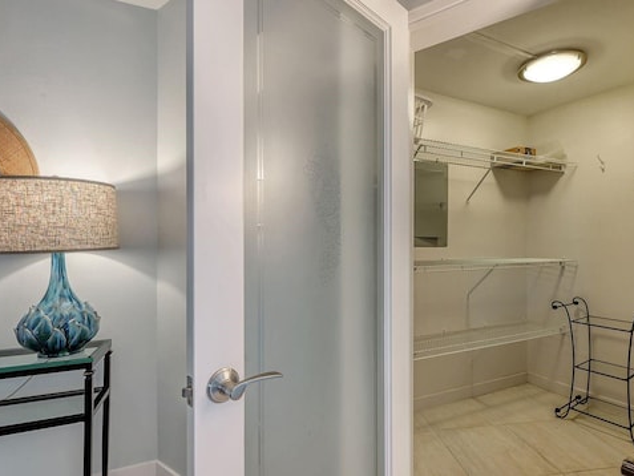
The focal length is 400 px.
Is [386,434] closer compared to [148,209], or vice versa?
[386,434]

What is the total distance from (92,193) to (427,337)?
213cm

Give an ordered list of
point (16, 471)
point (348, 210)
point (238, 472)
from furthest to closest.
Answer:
point (16, 471) → point (348, 210) → point (238, 472)

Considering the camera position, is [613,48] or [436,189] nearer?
[613,48]

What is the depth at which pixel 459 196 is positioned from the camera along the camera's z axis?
2.84 meters

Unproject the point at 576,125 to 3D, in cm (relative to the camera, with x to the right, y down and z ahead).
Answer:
(194, -84, 282)

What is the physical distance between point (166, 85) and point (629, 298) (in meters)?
3.11

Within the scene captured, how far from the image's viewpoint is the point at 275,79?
100 cm

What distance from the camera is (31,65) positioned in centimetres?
180

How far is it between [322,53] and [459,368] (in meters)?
2.48

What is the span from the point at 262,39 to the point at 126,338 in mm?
1609

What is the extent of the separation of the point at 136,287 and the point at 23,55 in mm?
1112

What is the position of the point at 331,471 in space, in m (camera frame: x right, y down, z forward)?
(0.05, 0.67, 1.14)

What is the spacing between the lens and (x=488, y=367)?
9.71 ft

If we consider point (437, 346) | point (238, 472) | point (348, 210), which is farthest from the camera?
point (437, 346)

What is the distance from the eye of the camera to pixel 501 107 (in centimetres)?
298

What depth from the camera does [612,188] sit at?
2.61 m

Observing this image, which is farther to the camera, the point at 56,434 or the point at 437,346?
the point at 437,346

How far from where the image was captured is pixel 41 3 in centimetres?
183

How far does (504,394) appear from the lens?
2928 mm

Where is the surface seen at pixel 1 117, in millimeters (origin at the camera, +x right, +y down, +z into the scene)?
(-1306, -502, 1752)

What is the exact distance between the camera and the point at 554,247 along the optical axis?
298cm

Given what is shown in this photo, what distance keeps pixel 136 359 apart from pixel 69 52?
57.3 inches
